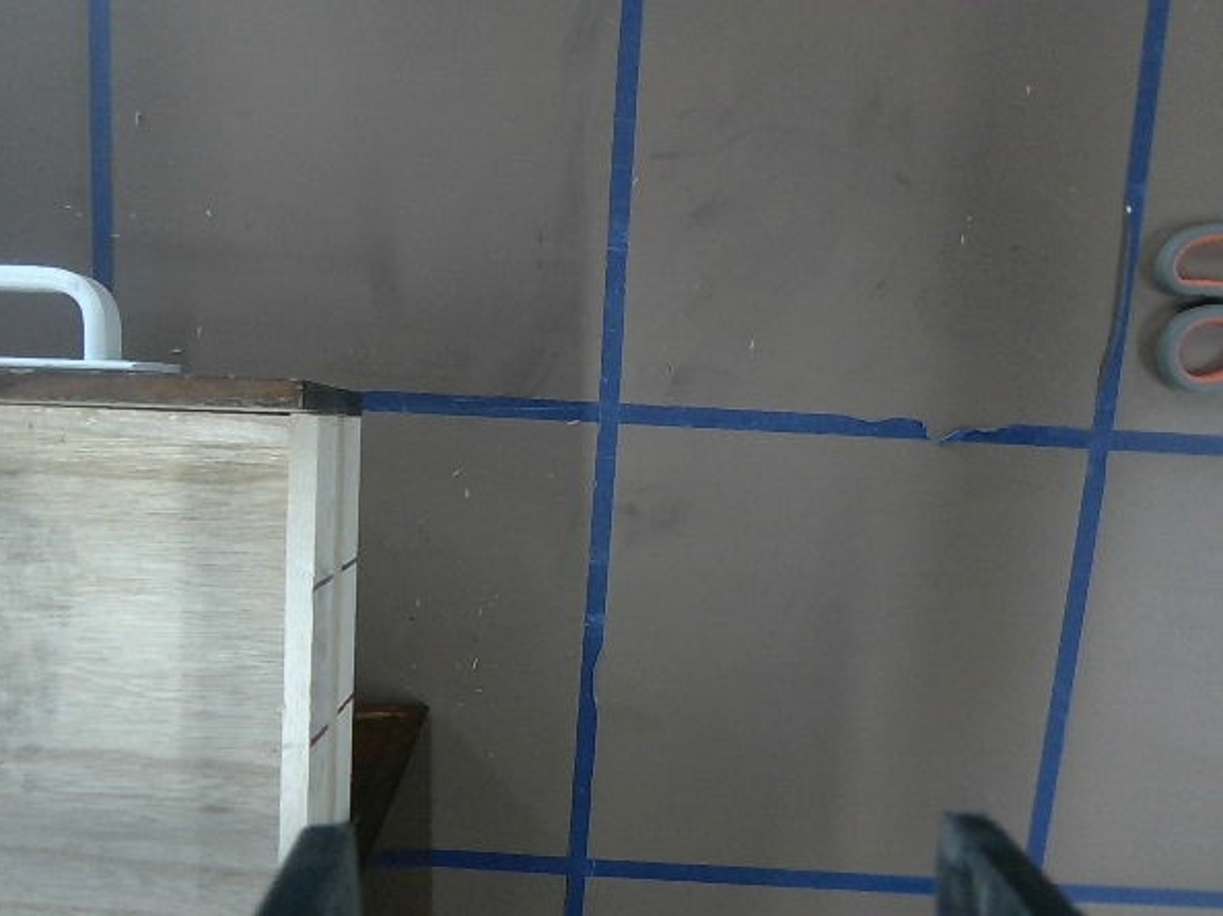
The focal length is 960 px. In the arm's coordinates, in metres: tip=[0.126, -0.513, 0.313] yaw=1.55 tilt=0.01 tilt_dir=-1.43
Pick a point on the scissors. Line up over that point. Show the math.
Scissors: at (1178, 268)
Going straight down, the gripper lands at: (603, 547)
Offset right in the image ~ 0.272 m
Offset up in the image ~ 0.127 m
Image right, in the arm's axes = (cos(yaw), sin(yaw)) = (cos(1.55), sin(1.55)) = (0.021, 1.000)
Image up, in the arm's axes = (-sin(yaw), cos(yaw)) = (-1.000, 0.021)
Move = offset right * image right + offset up * image up = 0.272 * (0.021, 1.000) + 0.127 * (-1.000, 0.021) = (-0.121, 0.275) m
New position = tip + move = (0.126, -0.513) + (-0.121, 0.275) = (0.005, -0.238) m
Distance to move = sqrt((-0.121)**2 + 0.275**2) = 0.300 m
Already lined up (within 0.02 m)? 0.300 >= 0.02, so no
